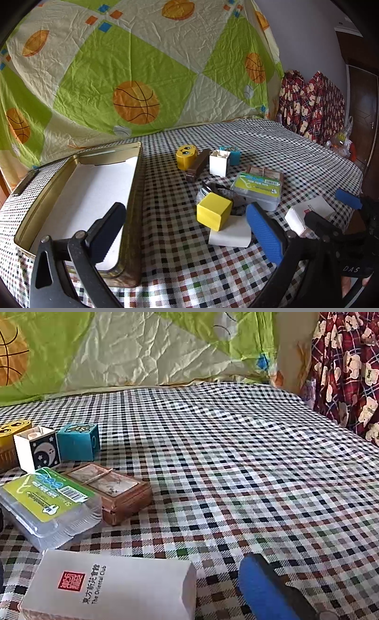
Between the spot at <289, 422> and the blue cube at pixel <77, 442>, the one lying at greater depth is the spot at <289, 422>.
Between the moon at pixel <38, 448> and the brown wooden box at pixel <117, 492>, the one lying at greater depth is the moon.
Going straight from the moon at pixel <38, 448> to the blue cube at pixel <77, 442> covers 5 cm.
